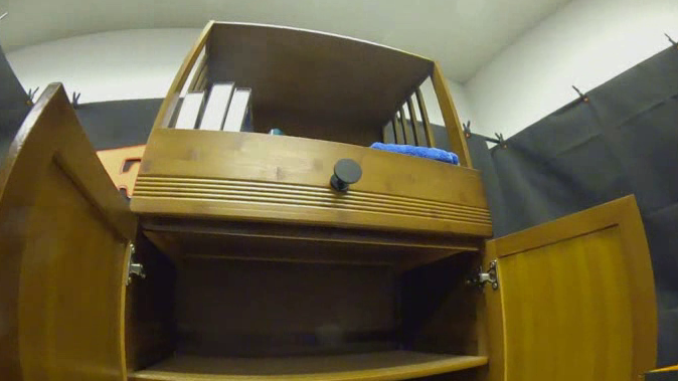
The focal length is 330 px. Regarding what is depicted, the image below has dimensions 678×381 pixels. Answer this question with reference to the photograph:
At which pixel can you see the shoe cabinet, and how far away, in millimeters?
[307,186], 438 millimeters

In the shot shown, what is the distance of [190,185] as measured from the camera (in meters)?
0.388

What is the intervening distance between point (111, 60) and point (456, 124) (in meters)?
2.496

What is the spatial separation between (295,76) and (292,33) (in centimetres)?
15.8

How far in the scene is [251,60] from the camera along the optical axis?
788mm

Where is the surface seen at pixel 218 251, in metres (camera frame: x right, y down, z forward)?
(-0.214, 0.117, 0.534)

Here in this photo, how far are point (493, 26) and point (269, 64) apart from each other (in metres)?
2.260

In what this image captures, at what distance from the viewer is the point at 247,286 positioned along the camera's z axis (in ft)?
2.119

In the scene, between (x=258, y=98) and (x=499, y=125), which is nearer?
(x=258, y=98)

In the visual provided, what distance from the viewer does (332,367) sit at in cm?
43.1

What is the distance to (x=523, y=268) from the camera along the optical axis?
0.405 m

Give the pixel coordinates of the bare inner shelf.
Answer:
[307, 372]

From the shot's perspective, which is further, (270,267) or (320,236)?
(270,267)

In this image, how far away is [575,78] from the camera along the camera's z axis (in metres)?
1.619

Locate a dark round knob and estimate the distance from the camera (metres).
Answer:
(345, 174), 0.422 metres

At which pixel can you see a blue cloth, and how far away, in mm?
(413,151), 576 mm

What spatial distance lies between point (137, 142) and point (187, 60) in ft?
1.729

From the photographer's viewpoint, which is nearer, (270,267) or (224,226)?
(224,226)

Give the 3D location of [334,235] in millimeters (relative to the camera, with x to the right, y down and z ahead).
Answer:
(-6, 69, 431)

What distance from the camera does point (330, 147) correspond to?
0.486 meters

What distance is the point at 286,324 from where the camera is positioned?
25.22 inches
